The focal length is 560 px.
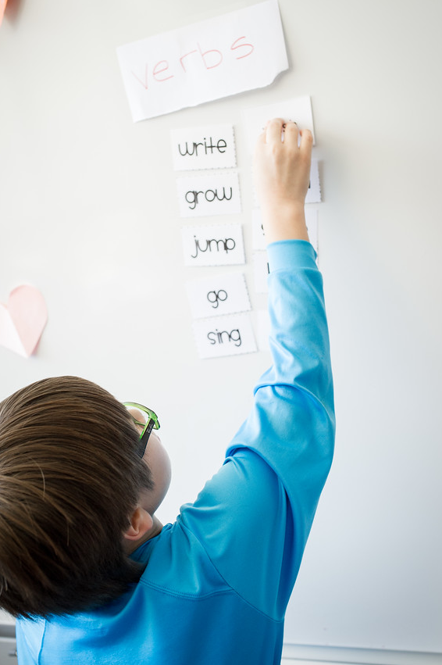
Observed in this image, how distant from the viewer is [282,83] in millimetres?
664

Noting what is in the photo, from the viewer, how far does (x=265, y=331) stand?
0.76 metres

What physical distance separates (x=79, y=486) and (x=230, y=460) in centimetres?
17

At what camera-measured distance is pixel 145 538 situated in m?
0.58

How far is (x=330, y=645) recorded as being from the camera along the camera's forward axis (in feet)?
2.79

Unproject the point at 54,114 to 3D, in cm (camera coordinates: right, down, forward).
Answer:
(-23, -30, 77)

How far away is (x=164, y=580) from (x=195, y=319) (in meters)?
0.36

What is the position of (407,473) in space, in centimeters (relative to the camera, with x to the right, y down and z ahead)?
(25, 19, 74)

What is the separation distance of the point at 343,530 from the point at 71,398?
468mm

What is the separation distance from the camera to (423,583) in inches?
30.5

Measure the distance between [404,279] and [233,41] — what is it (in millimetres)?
343

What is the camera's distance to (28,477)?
0.47m

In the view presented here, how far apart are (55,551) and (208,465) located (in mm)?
405

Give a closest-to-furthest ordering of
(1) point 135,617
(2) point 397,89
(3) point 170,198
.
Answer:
(1) point 135,617, (2) point 397,89, (3) point 170,198

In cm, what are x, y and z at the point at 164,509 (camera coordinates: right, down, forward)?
(-9, 29, 90)

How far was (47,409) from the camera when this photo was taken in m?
0.51

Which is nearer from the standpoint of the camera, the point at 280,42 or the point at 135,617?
the point at 135,617

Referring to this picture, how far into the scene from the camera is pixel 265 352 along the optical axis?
2.51 feet

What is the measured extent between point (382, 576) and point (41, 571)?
0.52 meters

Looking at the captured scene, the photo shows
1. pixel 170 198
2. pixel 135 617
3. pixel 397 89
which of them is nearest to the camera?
pixel 135 617

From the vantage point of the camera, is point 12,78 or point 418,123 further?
point 12,78

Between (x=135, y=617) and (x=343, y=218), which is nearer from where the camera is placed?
(x=135, y=617)

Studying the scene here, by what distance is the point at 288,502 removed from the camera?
57 centimetres
